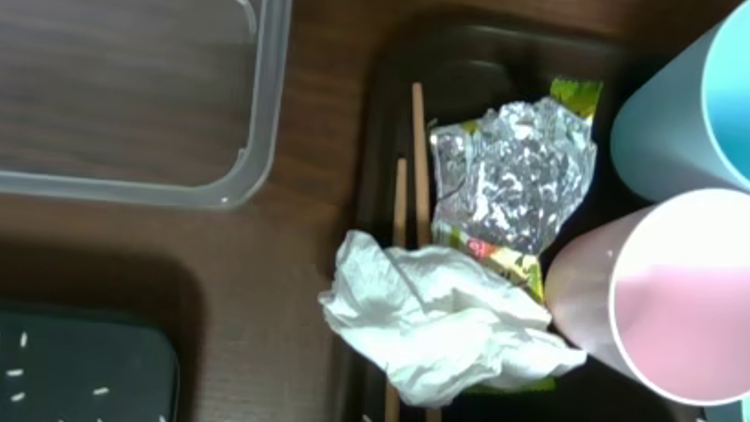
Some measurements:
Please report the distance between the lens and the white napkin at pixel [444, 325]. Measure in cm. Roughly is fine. About 25 centimetres
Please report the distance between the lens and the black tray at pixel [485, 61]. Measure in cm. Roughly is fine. About 28 centimetres
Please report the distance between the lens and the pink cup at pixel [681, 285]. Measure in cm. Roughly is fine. About 26 centimetres
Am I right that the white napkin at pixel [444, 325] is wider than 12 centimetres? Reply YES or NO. NO
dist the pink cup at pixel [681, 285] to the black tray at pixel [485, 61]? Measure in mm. About 136 millimetres
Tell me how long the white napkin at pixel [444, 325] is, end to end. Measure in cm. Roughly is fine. About 10 centimetres
